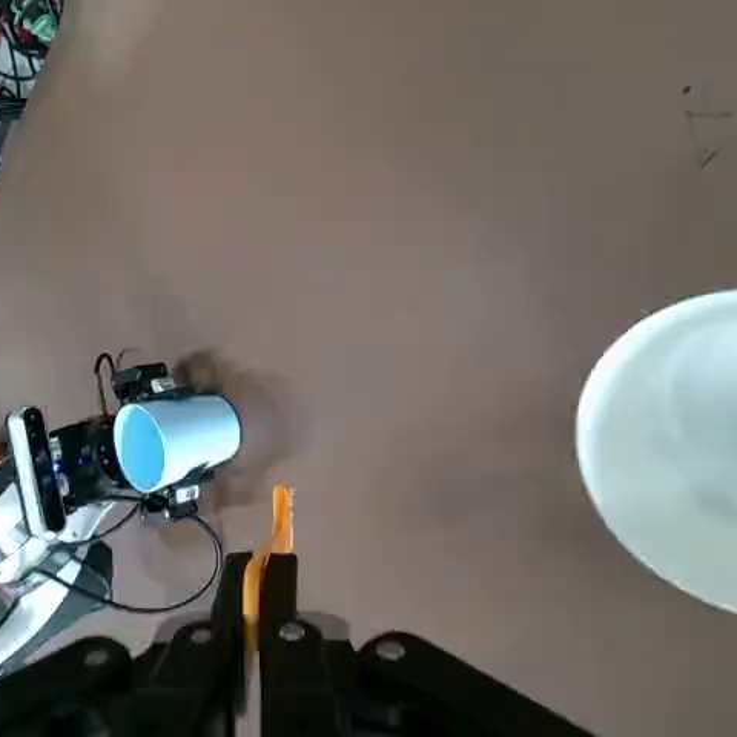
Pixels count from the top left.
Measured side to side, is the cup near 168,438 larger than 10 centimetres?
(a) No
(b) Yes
a
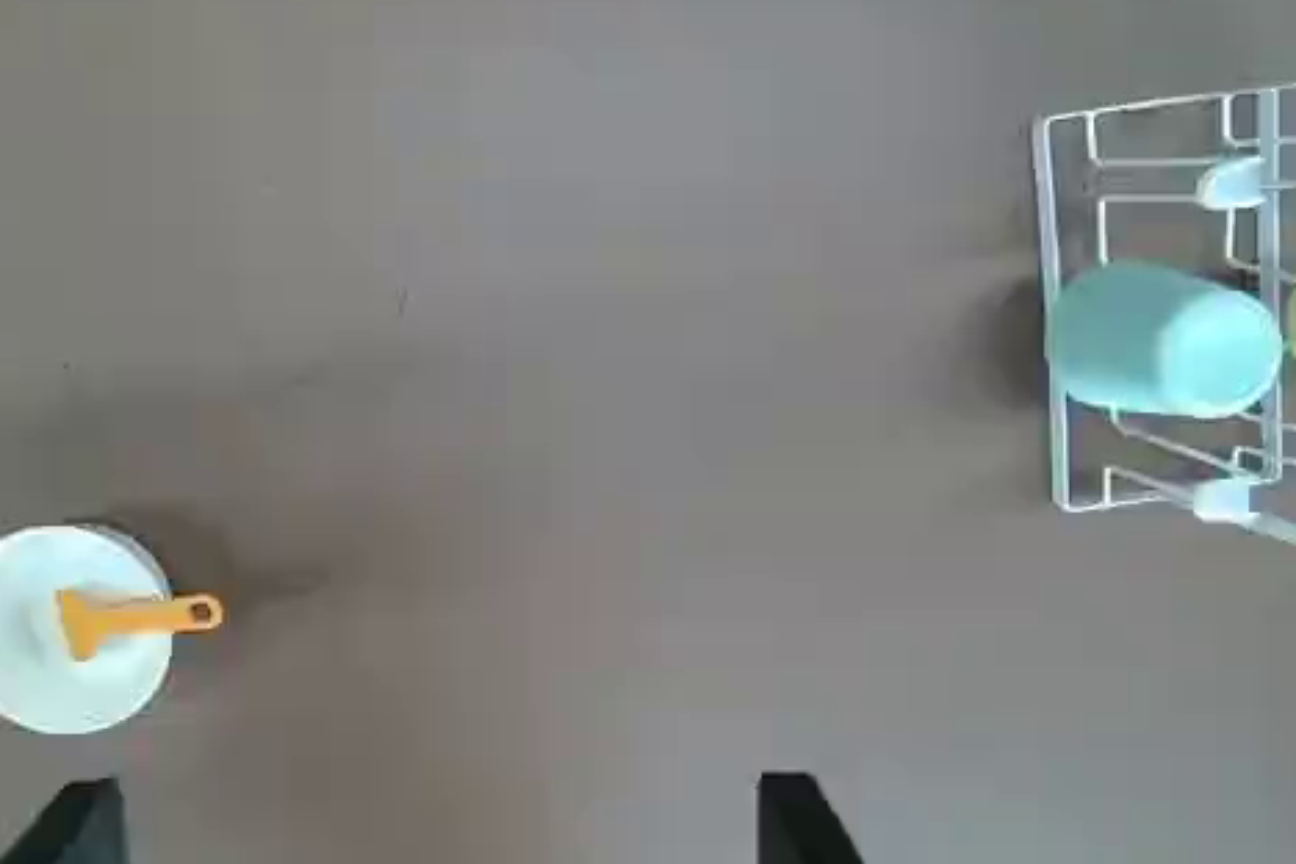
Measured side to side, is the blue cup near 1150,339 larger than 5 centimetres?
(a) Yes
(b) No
a
